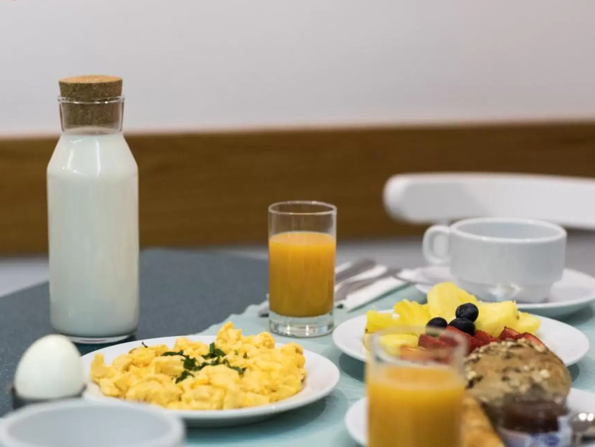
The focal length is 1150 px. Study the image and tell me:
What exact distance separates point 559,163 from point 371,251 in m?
0.48

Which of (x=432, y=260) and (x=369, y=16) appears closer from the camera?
(x=432, y=260)

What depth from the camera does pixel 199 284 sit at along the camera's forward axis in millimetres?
1598

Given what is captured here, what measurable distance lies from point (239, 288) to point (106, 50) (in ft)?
3.49

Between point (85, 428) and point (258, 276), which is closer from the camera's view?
point (85, 428)

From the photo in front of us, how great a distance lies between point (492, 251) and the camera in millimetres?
1407

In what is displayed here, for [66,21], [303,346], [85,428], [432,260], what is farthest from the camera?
[66,21]

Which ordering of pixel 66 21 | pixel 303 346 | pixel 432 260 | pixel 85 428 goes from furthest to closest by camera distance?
pixel 66 21 → pixel 432 260 → pixel 303 346 → pixel 85 428

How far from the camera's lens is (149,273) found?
166 centimetres

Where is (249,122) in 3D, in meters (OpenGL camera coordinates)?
(-0.11, 0.23, -2.58)

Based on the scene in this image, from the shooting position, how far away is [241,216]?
257 centimetres

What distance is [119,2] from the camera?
8.05 feet

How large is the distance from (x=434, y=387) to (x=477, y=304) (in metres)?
0.42

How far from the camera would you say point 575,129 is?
104 inches

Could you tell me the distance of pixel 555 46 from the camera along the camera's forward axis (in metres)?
2.67

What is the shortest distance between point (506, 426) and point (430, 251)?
0.63 m

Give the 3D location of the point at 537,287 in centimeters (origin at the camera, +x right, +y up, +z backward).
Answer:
(29, -8, -141)

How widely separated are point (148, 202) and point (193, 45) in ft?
1.17

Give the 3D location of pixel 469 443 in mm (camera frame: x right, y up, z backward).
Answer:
(133, -171, -893)

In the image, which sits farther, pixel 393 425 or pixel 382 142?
pixel 382 142

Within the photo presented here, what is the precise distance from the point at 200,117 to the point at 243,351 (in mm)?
1473

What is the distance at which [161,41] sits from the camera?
249 centimetres

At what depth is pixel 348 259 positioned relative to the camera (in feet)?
8.93
